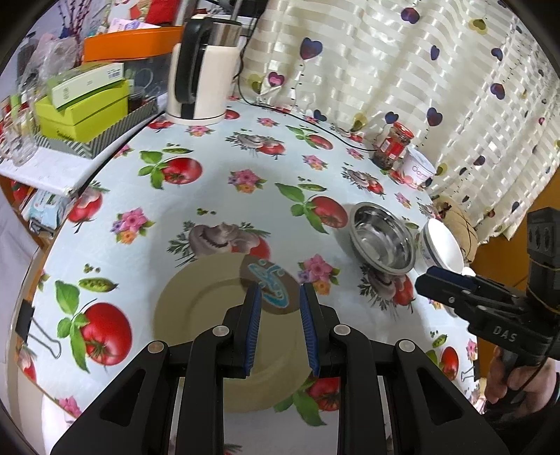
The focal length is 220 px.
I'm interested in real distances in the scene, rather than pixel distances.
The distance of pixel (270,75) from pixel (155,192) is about 481mm.
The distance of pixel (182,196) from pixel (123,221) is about 90mm.
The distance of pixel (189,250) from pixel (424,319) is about 356mm.
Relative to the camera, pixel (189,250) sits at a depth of 229mm.
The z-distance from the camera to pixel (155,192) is 259mm.
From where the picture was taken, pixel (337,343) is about 69mm away.
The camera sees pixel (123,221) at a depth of 219mm.
